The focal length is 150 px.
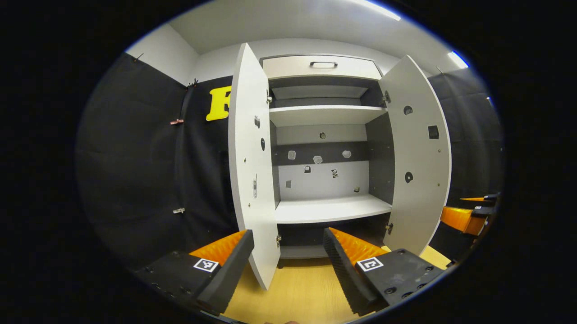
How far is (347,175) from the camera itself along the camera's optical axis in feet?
2.363

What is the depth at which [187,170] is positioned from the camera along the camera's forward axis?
819 millimetres

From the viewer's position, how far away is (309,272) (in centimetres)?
50.8

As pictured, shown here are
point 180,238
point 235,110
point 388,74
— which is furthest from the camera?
point 180,238

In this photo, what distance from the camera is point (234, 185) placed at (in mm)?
231

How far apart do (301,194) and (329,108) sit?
1.648 ft

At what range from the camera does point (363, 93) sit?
589 mm

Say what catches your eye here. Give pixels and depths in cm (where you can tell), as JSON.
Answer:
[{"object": "shoe cabinet", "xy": [322, 135], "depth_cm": 73.3}, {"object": "pale wood-grain floor", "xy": [298, 292]}]

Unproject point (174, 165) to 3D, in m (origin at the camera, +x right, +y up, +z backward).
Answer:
(-0.772, -0.007, -0.763)

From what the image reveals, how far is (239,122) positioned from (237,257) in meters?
0.236

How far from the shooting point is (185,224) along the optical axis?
77.1cm

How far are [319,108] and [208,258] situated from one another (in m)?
0.535

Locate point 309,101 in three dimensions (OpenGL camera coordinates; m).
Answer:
(0.113, 0.385, -0.703)

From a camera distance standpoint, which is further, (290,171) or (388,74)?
(290,171)

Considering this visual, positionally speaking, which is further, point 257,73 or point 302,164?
point 302,164

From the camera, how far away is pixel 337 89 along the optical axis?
57.9cm

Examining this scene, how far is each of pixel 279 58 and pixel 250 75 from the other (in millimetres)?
316

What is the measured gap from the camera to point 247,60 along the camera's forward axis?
0.255 m
